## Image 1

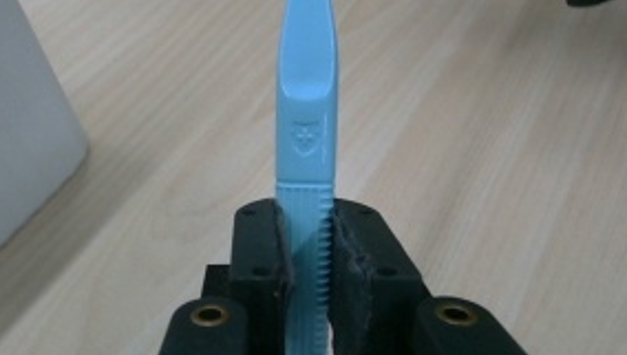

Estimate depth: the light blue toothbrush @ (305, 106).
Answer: 0.090 meters
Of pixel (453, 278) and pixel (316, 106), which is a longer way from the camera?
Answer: Pixel (453, 278)
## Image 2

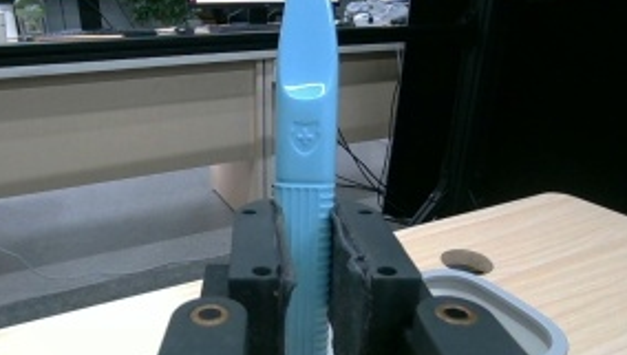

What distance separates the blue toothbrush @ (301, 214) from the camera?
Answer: 0.096 meters
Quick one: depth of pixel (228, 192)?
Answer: 2.089 meters
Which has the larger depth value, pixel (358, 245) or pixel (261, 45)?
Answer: Pixel (261, 45)
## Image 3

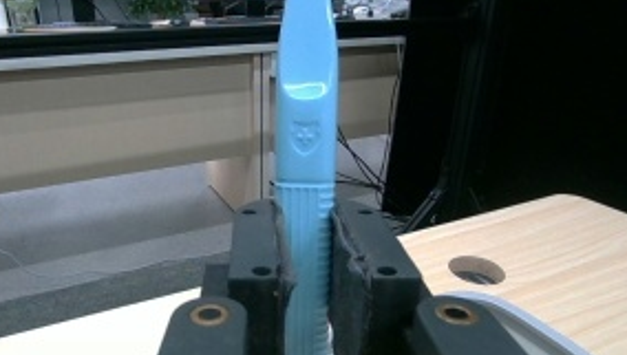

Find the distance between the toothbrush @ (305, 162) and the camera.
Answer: 0.095 meters
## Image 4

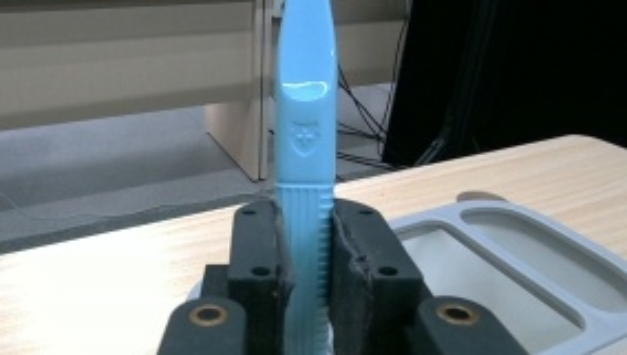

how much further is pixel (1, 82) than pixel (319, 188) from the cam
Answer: 1.146 meters
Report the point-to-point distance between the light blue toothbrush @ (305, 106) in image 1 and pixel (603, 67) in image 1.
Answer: 0.257 meters
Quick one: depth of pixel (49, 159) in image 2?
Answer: 1.374 meters
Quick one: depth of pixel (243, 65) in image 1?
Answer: 0.289 meters
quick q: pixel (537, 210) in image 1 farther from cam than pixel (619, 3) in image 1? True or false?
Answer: False
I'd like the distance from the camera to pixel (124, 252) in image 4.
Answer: 0.345 meters
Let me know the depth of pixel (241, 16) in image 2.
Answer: 1.958 meters
